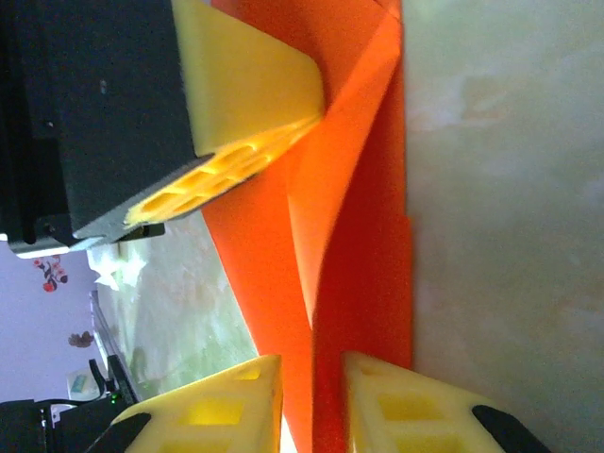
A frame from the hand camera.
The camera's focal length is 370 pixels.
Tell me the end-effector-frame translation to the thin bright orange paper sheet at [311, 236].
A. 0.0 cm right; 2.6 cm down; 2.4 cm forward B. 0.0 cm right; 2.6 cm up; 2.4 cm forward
B
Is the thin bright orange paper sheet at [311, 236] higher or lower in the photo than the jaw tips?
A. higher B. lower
A
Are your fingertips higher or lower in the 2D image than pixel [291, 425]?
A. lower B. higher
B
